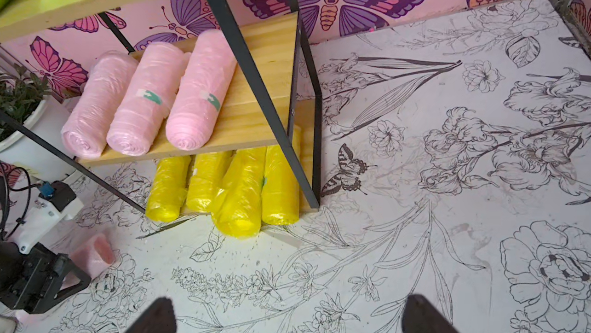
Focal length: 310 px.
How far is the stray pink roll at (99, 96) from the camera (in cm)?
38.8
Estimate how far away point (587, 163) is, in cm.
37.9
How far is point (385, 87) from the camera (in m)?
0.54
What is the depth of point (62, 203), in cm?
44.0
